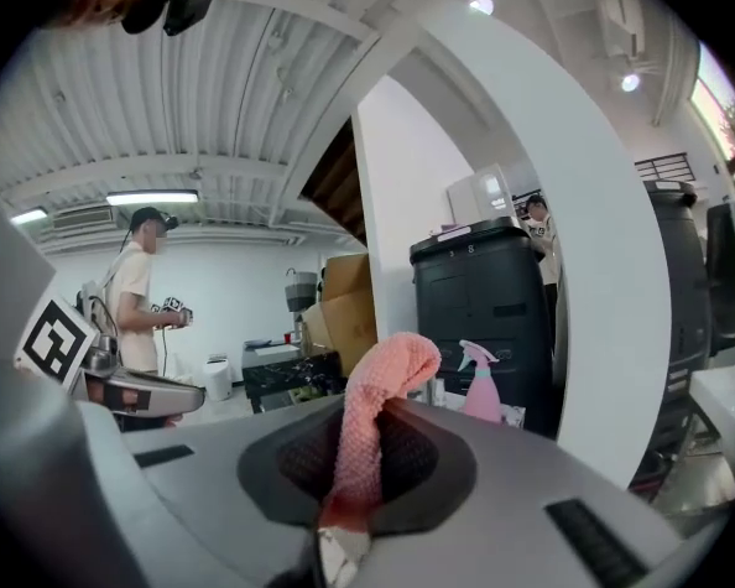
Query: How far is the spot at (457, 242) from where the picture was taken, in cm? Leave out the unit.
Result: 68.5
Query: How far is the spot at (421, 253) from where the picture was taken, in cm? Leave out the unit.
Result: 80.1
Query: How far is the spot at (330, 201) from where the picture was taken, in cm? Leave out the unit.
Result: 253.6
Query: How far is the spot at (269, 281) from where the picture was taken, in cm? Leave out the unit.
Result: 326.0
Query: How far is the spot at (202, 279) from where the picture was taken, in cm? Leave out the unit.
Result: 253.2
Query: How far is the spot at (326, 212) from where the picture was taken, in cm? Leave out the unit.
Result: 263.2
